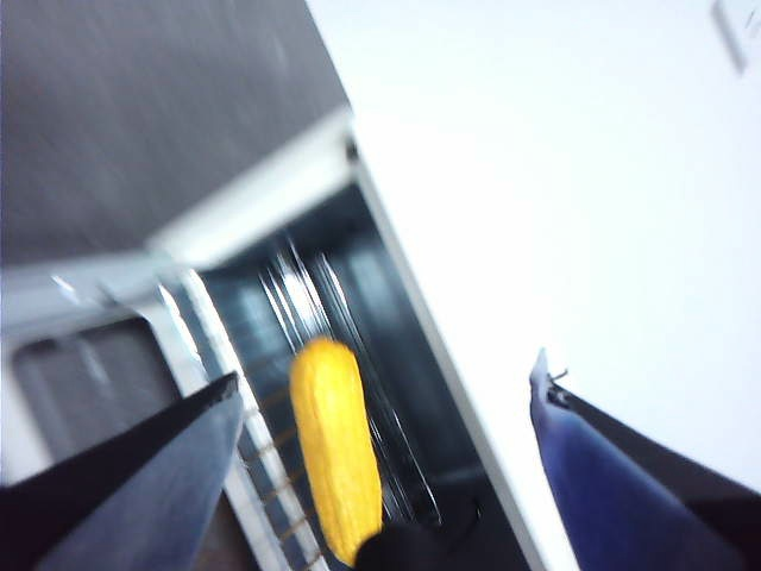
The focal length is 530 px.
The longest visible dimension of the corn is 5 in.
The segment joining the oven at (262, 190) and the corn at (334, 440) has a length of 6 in.
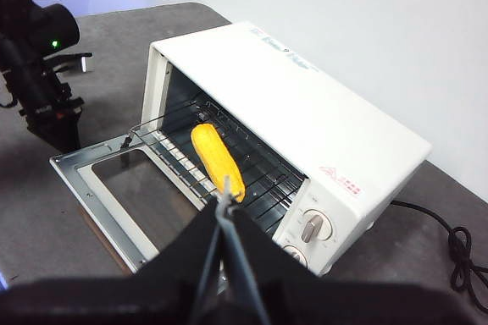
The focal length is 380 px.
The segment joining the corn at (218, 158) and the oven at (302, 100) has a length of 6 in.
